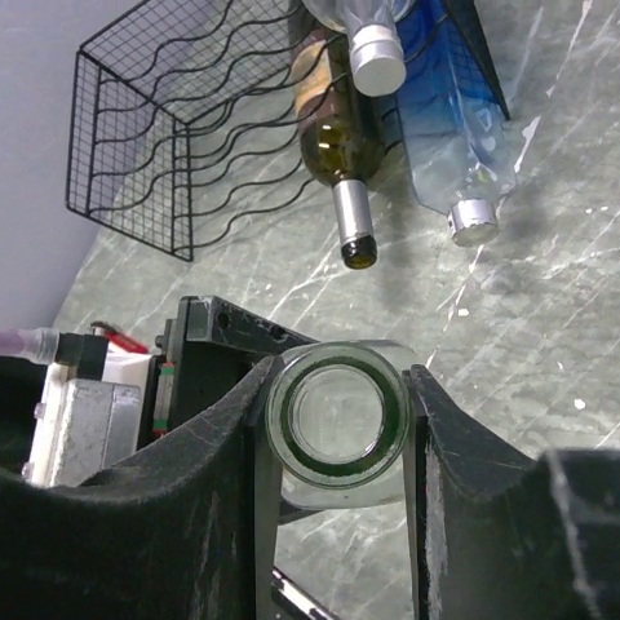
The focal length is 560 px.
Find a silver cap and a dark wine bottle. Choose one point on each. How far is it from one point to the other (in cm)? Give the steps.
Silver cap: pixel (472, 218), depth: about 39.2 cm
Dark wine bottle: pixel (342, 147), depth: about 46.8 cm
Difference in the image plane: about 11.8 cm
Depth difference = 46.8 - 39.2 = 7.6 cm
Straight-line distance = sqrt(difference in the image plane^2 + depth difference^2) = sqrt(11.8^2 + 7.6^2) = 14.0 cm
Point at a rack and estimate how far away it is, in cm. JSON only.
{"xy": [184, 155], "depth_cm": 68.0}
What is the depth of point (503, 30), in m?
0.51
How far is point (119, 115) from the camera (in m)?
0.72
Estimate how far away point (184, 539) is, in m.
0.07
